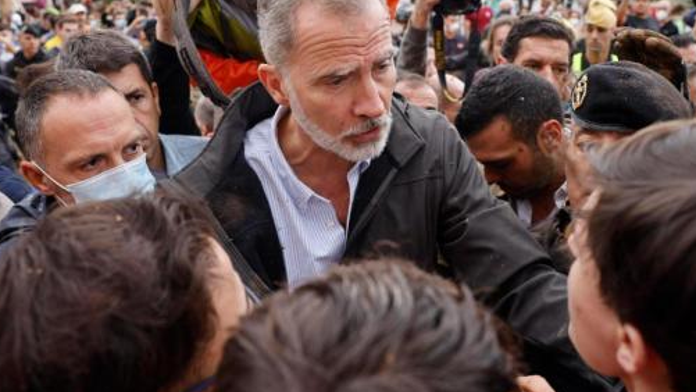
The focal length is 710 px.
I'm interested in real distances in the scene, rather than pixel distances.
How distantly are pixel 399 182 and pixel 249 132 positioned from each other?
0.49 metres

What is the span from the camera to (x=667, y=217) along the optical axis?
2.99 feet

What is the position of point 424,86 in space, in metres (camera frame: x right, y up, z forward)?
(0.39, 0.55, 3.62)

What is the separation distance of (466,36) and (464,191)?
7555 mm

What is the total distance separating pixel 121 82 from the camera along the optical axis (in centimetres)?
283

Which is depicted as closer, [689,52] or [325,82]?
[325,82]

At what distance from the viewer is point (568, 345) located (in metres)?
1.68

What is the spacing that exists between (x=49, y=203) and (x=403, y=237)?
109 centimetres

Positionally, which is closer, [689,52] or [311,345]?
[311,345]

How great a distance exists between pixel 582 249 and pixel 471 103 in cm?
158

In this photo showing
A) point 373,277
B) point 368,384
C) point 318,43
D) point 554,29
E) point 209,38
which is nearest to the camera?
point 368,384

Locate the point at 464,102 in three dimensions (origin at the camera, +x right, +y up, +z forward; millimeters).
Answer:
(447, 359, 2724)

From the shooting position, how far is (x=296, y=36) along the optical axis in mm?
1900

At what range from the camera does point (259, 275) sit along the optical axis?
1.89 metres

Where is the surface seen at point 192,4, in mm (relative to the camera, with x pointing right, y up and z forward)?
(-526, 646, 2410)

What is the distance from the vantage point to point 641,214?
0.96 m

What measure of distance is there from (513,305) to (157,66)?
76.8 inches

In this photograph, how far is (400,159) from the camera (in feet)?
6.35

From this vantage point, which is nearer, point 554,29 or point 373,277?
point 373,277

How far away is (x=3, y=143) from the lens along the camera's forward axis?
5.75 meters

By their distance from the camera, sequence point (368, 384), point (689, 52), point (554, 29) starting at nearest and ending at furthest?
point (368, 384), point (554, 29), point (689, 52)

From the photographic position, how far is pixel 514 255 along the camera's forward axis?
1807mm

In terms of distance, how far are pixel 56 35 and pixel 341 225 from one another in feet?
33.3
